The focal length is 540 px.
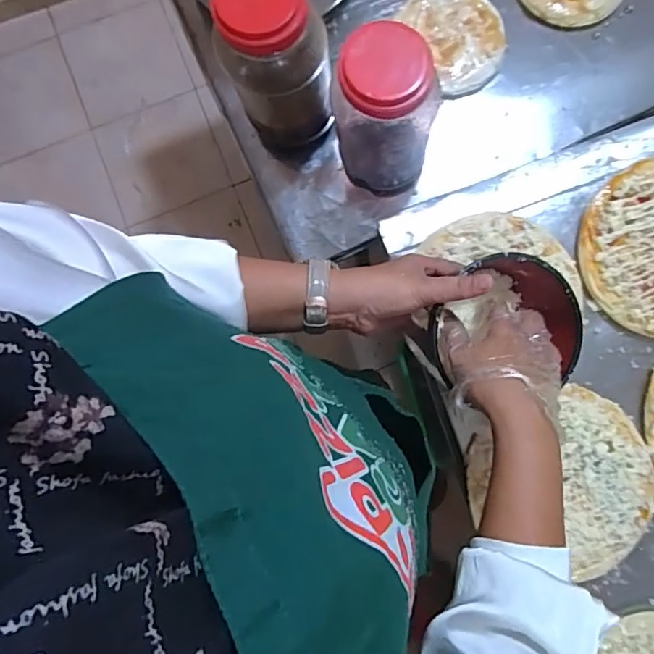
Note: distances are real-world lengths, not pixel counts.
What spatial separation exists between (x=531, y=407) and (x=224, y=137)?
1.38m

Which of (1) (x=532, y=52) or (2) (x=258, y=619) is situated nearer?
(2) (x=258, y=619)

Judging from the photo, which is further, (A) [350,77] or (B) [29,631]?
(A) [350,77]

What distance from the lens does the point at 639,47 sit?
27.36 inches

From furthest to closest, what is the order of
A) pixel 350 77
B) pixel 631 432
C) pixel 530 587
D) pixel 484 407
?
pixel 631 432 > pixel 350 77 > pixel 484 407 > pixel 530 587

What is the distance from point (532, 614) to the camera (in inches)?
11.82

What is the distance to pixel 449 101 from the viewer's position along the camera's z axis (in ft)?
2.29

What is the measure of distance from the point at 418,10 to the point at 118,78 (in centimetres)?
125.7

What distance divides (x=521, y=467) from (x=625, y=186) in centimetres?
39.3

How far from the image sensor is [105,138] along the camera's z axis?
5.486 ft

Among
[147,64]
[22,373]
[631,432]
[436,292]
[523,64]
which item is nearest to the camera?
[22,373]

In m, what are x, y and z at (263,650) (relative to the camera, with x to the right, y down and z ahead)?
(-0.019, 0.102, 0.178)

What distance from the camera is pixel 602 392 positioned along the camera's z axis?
0.59 metres

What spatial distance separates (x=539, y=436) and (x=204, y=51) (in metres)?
0.62

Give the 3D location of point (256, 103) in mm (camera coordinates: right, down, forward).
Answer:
(-79, -261, 632)

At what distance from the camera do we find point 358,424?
1.183ft

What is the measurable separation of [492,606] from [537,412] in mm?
128

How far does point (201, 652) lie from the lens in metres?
0.16

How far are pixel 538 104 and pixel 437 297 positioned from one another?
429 millimetres

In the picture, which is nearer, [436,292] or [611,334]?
[436,292]

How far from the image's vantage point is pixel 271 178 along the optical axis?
719 millimetres

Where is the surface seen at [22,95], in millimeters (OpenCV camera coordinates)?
(-910, -709, 1732)

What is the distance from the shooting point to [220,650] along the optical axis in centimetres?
16.7
